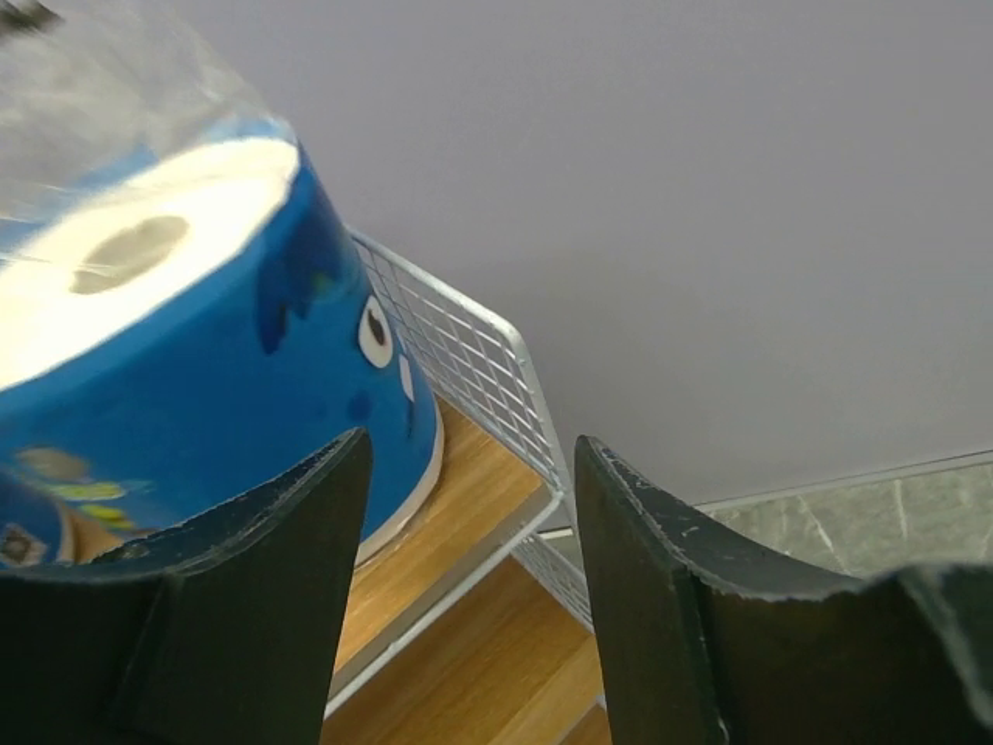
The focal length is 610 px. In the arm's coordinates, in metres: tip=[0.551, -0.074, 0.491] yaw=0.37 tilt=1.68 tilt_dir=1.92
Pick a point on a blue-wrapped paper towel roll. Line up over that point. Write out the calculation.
Blue-wrapped paper towel roll: pixel (197, 334)
Spot straight below the gripper: (585, 722)
Error right in the picture ≈ -0.048 m
Error up in the picture ≈ 0.003 m
Picture right, in the arm's axes = (cos(yaw), sin(yaw)) = (cos(0.37), sin(0.37)) = (0.932, 0.362)
Picture up, in the arm's axes = (-sin(yaw), cos(yaw)) = (-0.362, 0.932)
Move = error right × picture right + error up × picture up = -0.048 × (0.932, 0.362) + 0.003 × (-0.362, 0.932) = (-0.046, -0.015) m
New position = tip + move = (0.551, -0.074) + (-0.046, -0.015) = (0.505, -0.089) m
Distance to move = √((-0.046)² + (-0.015)²) = 0.048 m
Lined up before the move (within 0.02 m)? 0.048 ≥ 0.02, so no
